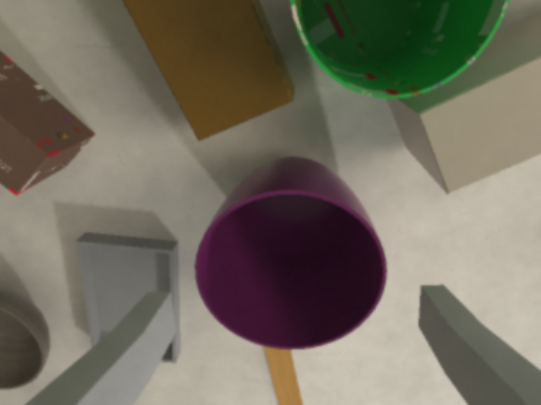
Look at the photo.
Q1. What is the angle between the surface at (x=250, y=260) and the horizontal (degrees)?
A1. 79°

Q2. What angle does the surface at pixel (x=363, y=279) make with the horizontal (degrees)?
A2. 86°

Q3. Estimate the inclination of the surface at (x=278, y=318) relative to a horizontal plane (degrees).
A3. 87°

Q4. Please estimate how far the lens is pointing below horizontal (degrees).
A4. 65°

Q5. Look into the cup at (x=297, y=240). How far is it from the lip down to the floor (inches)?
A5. 3.0 inches

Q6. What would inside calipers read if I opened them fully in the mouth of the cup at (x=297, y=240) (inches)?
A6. 3.6 inches

